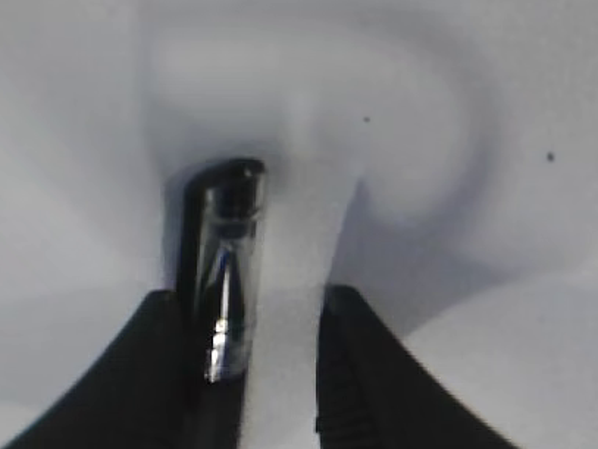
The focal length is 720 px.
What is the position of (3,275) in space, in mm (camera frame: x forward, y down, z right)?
(130, 9, -54)

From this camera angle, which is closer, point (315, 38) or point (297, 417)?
point (315, 38)

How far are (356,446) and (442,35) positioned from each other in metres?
0.055

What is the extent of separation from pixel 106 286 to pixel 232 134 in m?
0.038

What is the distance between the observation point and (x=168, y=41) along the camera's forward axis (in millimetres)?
106

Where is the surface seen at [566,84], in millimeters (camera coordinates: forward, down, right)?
(100, -19, 36)

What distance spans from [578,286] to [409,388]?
38 millimetres

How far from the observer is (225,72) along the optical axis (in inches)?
4.21

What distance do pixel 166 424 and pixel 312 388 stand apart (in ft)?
0.123

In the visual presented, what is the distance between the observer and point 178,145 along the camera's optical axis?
113mm

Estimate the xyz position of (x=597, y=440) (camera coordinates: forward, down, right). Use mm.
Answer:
(123, 34, 47)

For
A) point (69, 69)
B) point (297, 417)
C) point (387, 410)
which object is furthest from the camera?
point (297, 417)

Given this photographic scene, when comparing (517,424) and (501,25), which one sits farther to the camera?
(517,424)

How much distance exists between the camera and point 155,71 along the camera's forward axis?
0.357 ft

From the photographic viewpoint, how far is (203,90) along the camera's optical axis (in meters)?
0.109

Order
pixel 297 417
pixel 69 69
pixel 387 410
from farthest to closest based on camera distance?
pixel 297 417 → pixel 69 69 → pixel 387 410

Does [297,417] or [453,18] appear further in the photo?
[297,417]

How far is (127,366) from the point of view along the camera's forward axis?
0.091 m

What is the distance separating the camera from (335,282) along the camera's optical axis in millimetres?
119

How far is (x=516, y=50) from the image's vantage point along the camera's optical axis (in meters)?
0.099

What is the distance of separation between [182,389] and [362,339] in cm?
3.4

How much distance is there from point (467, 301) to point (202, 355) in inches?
1.68

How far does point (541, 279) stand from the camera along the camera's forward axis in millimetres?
113
